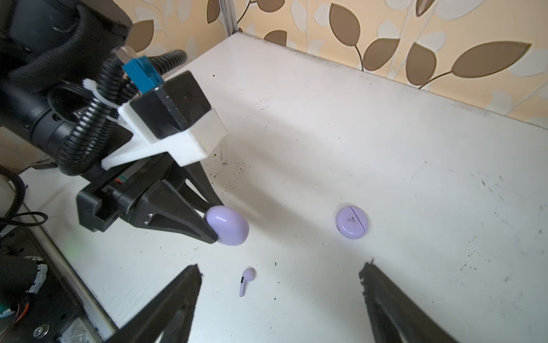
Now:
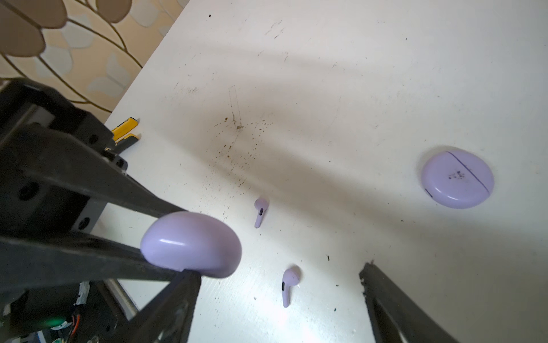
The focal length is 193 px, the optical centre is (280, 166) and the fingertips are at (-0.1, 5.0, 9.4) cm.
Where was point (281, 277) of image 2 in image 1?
[241, 274]
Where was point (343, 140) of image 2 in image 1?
[296, 189]
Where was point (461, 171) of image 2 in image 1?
[354, 217]
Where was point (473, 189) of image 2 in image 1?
[358, 228]
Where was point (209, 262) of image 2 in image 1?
[236, 236]
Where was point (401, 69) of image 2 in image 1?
[334, 154]
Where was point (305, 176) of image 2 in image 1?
[268, 207]
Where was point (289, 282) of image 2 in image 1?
[247, 277]
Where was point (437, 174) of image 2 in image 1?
[343, 218]
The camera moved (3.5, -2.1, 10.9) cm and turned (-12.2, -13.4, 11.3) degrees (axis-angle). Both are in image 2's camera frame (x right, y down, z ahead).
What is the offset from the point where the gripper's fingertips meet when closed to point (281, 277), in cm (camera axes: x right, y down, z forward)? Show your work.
Match in image 1: (241, 274)
Lens distortion: small
Without the rotation = (241, 274) rotated by (12.2, 13.4, -11.3) degrees = (304, 225)
Shift in y = 225 - 277 = -52 px
Pixels from centre = 225 - 166 = 59 px
Depth = (focal length * move down - pixels from centre * move ahead) / shift = (193 * (-2.1) - 59 * 10.9) / (-52) = (-405.3 - 643.1) / (-52) = -1048.4 / (-52) = 20.2 cm
Right of the camera ~ 0.1 cm
Down from the camera ~ 11.0 cm
From the fingertips = (right, down, depth) - fingertips = (0.1, 11.0, 20.2) - (-0.1, 5.0, 9.4) = (0.2, 6.0, 10.8) cm
Between the fingers? no
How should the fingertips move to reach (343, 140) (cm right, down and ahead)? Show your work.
Match in image 1: (296, 189)
Lens distortion: small
Without the rotation = (296, 189) rotated by (12.2, 13.4, -11.3) degrees = (343, 140)
Shift in x = 343 - 343 = 0 px, too small to triangulate
Estimated depth ~ 23.2 cm
Right of the camera ~ 7.6 cm
Down from the camera ~ -2.9 cm
From the fingertips = (right, down, depth) - fingertips = (7.6, -2.9, 23.2) - (-0.1, 5.0, 9.4) = (7.7, -7.9, 13.8) cm
Between the fingers? no
